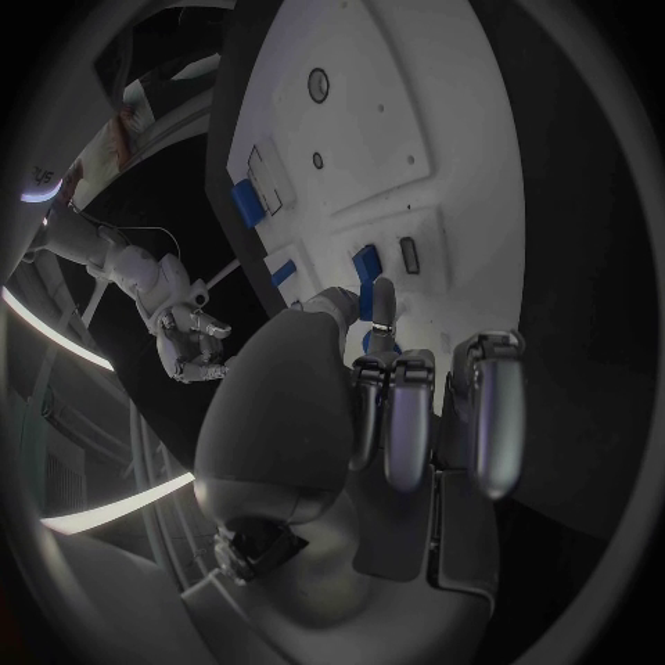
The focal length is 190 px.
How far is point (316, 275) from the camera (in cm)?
25.6
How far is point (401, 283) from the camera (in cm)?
15.1
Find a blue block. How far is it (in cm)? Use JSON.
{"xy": [243, 194], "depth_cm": 23.1}
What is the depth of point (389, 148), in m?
0.09
